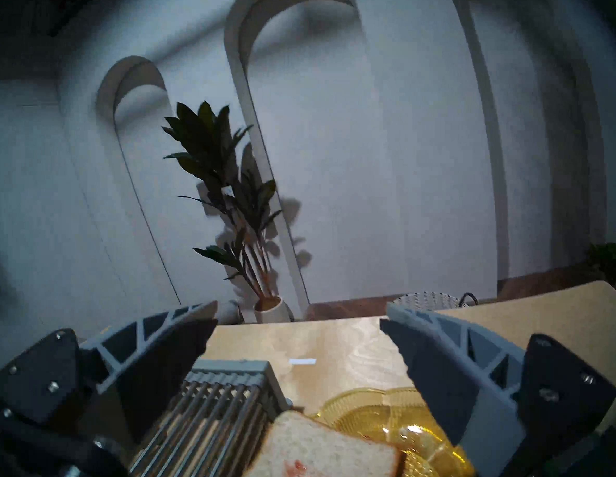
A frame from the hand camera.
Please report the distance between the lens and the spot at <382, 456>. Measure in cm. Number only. 20.9
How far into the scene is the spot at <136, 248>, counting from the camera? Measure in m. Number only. 2.034
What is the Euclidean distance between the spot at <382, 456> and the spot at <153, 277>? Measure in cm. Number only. 240.8
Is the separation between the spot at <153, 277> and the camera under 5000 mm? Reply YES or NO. YES
